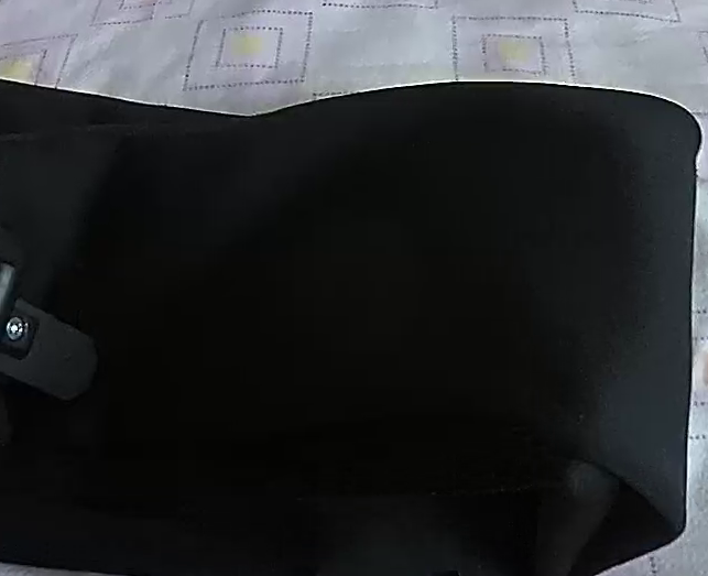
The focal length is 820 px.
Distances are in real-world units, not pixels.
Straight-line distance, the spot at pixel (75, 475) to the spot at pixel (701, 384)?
15.3 cm.
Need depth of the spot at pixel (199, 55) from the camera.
25.6 cm.
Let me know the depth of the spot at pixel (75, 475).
18.2 cm.
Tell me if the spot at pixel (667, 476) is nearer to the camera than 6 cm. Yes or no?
No.
